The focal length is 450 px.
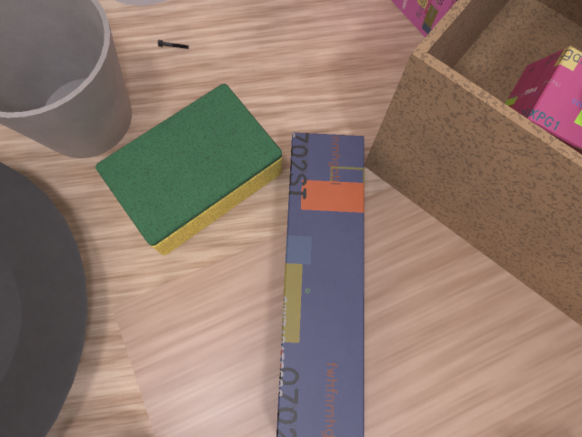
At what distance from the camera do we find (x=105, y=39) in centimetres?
24.1

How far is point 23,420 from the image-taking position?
24.4cm

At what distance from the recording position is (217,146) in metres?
0.274

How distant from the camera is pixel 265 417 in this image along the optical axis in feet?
0.856

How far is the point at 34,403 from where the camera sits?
24.6cm

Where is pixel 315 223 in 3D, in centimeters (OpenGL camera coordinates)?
(1.4, -0.3, -25.5)

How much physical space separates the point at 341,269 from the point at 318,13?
0.684ft

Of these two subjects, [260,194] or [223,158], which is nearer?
[223,158]

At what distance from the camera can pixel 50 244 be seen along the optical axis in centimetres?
27.1

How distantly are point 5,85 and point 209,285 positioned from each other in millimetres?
177

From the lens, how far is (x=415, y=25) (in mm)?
340

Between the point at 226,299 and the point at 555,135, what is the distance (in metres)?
0.201

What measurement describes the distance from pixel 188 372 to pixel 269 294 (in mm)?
66

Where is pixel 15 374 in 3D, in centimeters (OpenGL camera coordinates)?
(-15.9, -9.0, -26.0)

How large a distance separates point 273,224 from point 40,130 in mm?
145

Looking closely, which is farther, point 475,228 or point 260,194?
point 260,194

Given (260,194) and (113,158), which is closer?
(113,158)

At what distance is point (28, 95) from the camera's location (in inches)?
11.73

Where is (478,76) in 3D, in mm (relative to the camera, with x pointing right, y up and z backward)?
(136, 102, -326)

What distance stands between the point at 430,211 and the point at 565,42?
17.5 centimetres

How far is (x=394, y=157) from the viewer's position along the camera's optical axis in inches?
10.69
